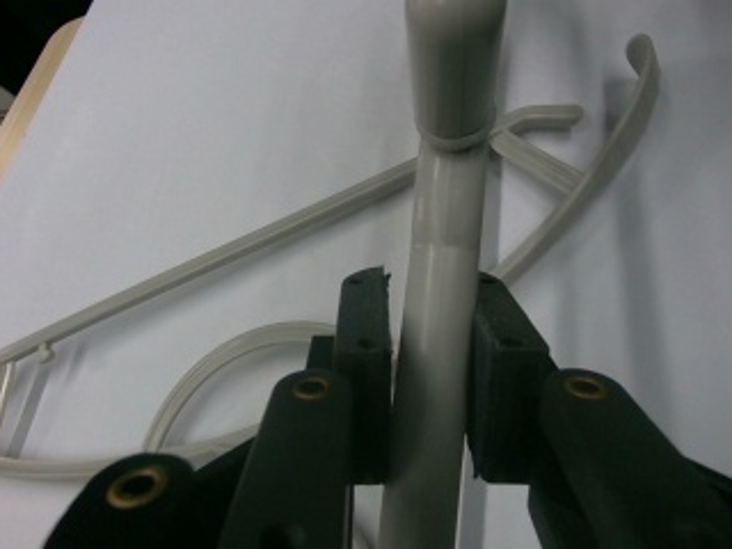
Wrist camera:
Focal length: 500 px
Query: For this image, determine the depth of point (117, 131). Measure in meters.
Result: 0.368 m
Query: In this picture, how far from the camera is point (202, 46)? Measure in meters.
Result: 0.378 m
Query: For this image, determine the depth of point (698, 287). Measure in meters.
Result: 0.173 m
Query: Of point (145, 110) and point (300, 186), which one is farther from the camera?
Result: point (145, 110)
Query: Which of the two, point (149, 207) or point (197, 348), is further from the camera?
Result: point (149, 207)
